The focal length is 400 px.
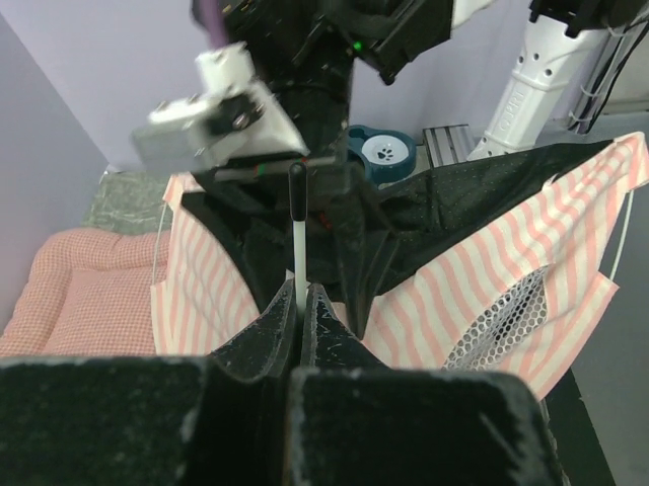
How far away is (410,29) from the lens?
25.2cm

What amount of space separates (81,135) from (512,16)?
856 millimetres

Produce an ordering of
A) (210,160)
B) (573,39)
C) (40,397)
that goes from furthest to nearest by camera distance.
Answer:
(573,39), (210,160), (40,397)

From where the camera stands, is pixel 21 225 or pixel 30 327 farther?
pixel 21 225

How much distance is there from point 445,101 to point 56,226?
0.791m

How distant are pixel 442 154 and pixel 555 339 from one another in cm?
50.4

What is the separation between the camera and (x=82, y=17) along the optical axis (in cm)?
66.0

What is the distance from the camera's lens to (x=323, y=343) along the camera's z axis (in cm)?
8.9

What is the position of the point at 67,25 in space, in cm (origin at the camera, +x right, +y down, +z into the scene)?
(-43.6, -37.6, 67.0)

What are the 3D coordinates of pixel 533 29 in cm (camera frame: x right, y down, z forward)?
(22.0, -22.5, 40.9)

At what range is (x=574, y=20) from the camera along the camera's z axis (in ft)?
1.229

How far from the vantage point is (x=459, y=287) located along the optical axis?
1.109 ft

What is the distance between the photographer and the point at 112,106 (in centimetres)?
79.2

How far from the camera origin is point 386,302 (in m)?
0.335

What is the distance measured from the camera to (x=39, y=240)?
0.703m

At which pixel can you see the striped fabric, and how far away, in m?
[477,263], 0.338 m

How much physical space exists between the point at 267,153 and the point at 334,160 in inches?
1.49

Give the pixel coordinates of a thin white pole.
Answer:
(301,254)

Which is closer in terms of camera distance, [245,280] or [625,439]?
[245,280]
